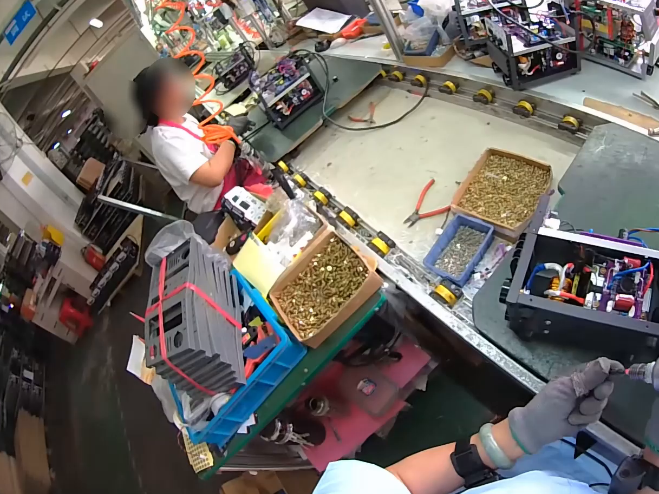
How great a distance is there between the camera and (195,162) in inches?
45.13

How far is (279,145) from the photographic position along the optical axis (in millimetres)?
1222

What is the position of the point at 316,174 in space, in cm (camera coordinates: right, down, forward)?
(-5.0, -25.0, 113.4)

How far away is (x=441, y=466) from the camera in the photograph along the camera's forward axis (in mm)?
329

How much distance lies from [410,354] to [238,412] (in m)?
0.56

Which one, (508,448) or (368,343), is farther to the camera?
(368,343)

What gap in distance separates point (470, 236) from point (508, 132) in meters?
0.36

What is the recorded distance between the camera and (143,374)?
856 millimetres

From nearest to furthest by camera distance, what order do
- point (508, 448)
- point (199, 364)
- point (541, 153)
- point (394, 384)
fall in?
point (508, 448) < point (199, 364) < point (541, 153) < point (394, 384)

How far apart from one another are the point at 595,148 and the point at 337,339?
0.71 metres

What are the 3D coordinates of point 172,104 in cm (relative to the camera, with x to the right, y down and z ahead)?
(-68.3, -55.8, 118.2)

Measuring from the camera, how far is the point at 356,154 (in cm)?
107.2

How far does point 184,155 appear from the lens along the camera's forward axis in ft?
3.68

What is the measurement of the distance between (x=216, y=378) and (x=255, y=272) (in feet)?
0.98

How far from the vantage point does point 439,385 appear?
1231 mm

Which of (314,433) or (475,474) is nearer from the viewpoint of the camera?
(475,474)

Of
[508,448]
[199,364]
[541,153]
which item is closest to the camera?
[508,448]

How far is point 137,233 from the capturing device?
3588 mm

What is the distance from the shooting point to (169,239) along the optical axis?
83.0 cm

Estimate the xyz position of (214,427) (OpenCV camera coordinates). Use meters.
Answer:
(-0.274, 0.398, 0.630)

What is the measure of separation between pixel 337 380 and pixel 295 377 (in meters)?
0.29

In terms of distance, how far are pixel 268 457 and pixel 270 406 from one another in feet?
1.23
